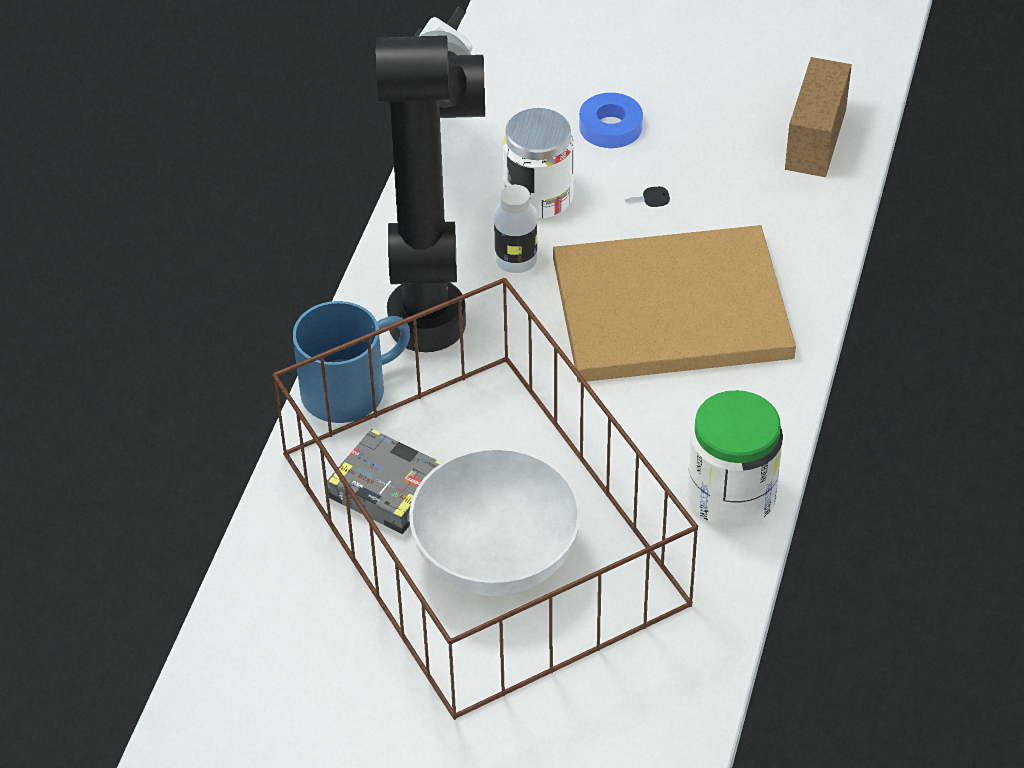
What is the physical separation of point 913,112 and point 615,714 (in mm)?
1657

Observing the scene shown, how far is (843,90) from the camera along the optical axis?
8.263ft

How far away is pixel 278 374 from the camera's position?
2193mm

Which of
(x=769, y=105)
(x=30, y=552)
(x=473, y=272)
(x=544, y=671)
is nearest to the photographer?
(x=544, y=671)

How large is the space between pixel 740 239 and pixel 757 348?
0.504ft

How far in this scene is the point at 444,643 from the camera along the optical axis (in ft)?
7.00

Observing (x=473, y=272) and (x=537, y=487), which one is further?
(x=473, y=272)

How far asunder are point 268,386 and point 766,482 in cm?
113.5

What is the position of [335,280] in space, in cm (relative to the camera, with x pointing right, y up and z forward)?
(-24.8, 14.6, 328.2)

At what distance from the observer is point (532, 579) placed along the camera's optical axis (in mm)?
2110

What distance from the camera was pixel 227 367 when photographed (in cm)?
317.7

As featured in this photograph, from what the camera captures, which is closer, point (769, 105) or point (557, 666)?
point (557, 666)

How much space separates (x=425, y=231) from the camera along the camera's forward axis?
2.27 meters

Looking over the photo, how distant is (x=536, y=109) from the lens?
8.063ft

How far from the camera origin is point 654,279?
240.3 centimetres

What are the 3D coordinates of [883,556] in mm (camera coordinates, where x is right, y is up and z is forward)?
(470, -218, 2950)

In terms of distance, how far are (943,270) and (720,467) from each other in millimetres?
1226
